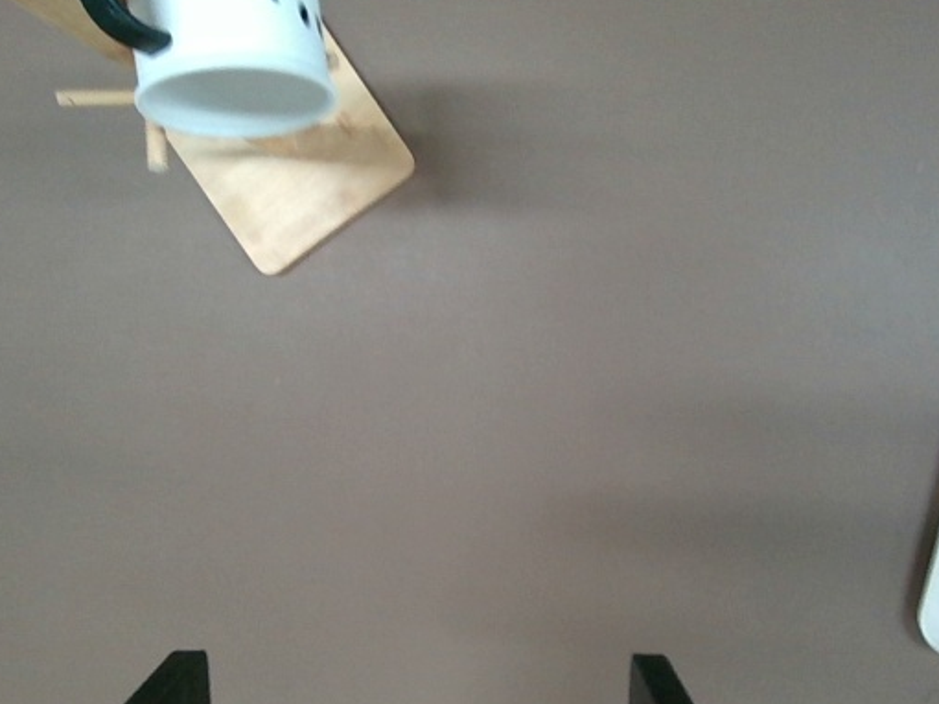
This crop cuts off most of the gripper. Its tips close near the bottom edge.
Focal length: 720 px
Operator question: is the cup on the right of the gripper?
no
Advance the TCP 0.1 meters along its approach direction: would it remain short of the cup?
yes
